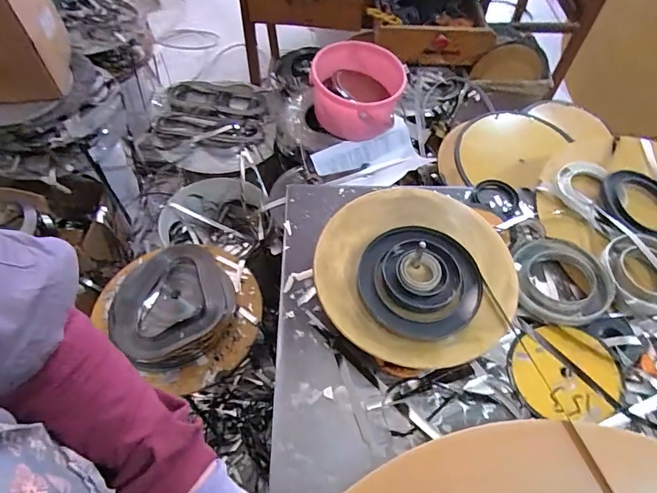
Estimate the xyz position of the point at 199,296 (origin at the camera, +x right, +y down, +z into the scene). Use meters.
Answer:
(-0.272, 0.105, 0.931)

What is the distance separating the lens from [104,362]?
353mm

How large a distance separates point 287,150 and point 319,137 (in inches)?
6.39

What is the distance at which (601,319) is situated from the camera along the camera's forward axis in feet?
2.005

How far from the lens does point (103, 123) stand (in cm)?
119.1

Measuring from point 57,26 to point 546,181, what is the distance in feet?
4.171

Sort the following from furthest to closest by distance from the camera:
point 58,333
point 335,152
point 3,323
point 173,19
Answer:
1. point 173,19
2. point 335,152
3. point 58,333
4. point 3,323

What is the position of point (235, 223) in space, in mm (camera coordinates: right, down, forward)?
(-260, -66, 1227)

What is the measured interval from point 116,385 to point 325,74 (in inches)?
35.78

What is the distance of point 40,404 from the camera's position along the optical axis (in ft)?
1.064

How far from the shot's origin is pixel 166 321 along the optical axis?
864 mm

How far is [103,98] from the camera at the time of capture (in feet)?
3.892

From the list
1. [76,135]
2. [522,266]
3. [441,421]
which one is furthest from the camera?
[76,135]

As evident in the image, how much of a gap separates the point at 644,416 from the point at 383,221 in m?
0.427

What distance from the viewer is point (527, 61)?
3.875ft

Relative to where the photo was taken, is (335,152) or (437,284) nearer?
(437,284)

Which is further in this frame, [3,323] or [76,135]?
[76,135]

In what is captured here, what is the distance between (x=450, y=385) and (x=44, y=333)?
464mm

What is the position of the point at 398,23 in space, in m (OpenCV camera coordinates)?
(0.191, -0.604, 1.159)

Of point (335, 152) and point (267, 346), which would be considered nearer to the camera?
point (335, 152)

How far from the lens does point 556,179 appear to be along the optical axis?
77.2 cm

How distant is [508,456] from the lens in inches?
18.64

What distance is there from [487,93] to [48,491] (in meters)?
1.305
